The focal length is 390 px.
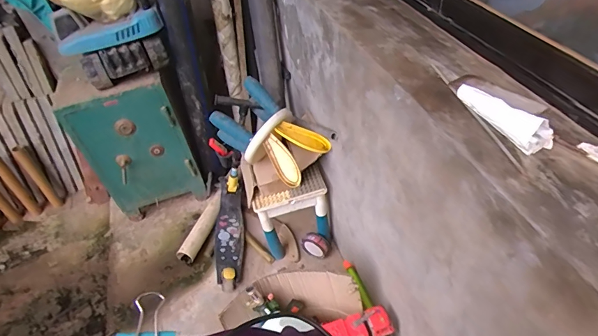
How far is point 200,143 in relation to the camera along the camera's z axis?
5.695 ft

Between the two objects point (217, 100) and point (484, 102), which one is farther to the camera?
point (217, 100)

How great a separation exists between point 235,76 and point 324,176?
704mm

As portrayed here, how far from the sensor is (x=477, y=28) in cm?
97.8

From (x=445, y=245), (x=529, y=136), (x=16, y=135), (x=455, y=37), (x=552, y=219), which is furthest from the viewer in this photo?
(x=16, y=135)

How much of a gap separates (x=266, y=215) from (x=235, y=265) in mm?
309

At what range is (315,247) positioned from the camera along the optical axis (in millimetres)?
1617

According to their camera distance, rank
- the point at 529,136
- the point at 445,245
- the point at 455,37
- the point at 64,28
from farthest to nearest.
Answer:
the point at 64,28 → the point at 455,37 → the point at 445,245 → the point at 529,136

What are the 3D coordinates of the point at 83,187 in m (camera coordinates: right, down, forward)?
(-1.132, 0.101, 2.049)

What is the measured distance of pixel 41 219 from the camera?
6.645 feet

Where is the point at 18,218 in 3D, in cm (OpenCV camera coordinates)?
(-143.2, 25.8, 198.7)

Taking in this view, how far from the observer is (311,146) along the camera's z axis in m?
1.336

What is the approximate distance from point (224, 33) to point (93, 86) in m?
0.574

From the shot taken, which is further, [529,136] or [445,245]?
[445,245]

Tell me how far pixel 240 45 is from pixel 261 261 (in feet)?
3.144

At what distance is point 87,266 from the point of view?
1.831m

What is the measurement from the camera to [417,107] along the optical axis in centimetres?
71.6

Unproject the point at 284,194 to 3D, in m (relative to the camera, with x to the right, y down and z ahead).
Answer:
(-0.055, 0.098, 1.427)

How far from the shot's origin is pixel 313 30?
1215 millimetres

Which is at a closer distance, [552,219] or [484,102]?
[552,219]

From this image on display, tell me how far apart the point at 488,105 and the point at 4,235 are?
2242 millimetres

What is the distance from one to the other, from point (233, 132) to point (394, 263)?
72.1 cm

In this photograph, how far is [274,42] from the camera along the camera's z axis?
163.1cm
